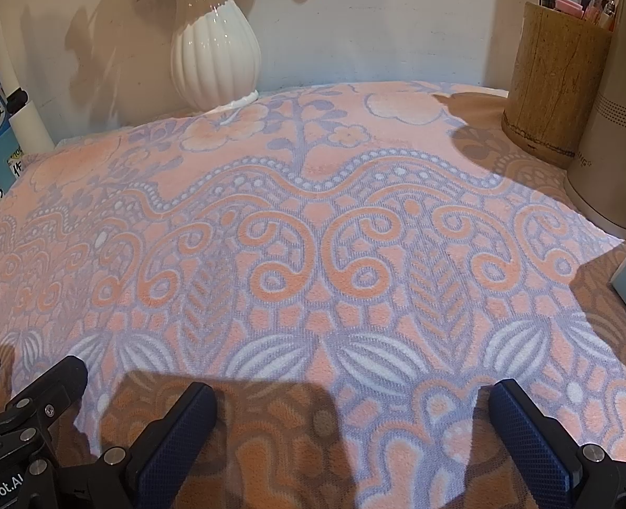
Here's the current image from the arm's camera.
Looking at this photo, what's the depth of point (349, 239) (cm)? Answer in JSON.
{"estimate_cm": 15.4}

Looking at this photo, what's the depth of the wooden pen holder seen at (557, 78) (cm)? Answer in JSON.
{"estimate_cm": 14.8}

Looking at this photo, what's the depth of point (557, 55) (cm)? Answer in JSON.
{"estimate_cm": 13.8}

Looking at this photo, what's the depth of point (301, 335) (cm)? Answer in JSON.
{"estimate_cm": 12.3}

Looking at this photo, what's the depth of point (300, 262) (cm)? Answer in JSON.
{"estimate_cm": 14.8}

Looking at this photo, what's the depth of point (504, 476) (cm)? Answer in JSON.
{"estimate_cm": 7.4}

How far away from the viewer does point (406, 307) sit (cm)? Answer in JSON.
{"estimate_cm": 12.6}

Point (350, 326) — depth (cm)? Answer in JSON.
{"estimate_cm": 12.3}

